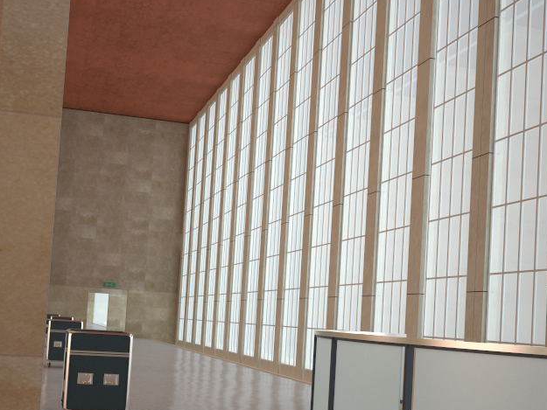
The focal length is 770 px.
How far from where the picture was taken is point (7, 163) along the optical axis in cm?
656

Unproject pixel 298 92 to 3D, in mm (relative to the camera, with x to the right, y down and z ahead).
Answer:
(1112, -5142, 36245)

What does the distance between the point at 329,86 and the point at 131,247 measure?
105ft

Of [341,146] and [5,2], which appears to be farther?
[341,146]

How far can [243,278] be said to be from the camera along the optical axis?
137 feet

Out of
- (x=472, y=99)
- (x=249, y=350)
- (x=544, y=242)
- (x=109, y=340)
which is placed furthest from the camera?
(x=249, y=350)

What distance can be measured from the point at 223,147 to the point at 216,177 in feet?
7.67

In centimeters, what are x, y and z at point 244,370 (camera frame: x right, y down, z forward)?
(-108, 620, 2861)

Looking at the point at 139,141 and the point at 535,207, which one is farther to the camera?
the point at 139,141

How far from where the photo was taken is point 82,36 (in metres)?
44.5

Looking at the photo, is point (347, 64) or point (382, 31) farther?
point (347, 64)

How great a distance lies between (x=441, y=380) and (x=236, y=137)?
3795 cm

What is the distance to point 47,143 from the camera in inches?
263

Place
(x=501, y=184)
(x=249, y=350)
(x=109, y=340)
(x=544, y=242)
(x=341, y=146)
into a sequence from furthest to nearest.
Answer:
(x=249, y=350) → (x=341, y=146) → (x=501, y=184) → (x=544, y=242) → (x=109, y=340)

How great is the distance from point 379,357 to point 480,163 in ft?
35.9

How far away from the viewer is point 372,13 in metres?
28.6

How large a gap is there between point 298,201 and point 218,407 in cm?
1924

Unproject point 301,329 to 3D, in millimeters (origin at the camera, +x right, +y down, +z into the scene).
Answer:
(1169, 5171, 31969)

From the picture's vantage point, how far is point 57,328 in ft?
79.0

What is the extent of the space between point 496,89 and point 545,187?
3511 millimetres

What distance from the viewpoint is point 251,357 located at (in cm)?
3922

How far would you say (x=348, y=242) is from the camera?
28458 mm

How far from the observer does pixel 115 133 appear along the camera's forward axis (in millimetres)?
61065
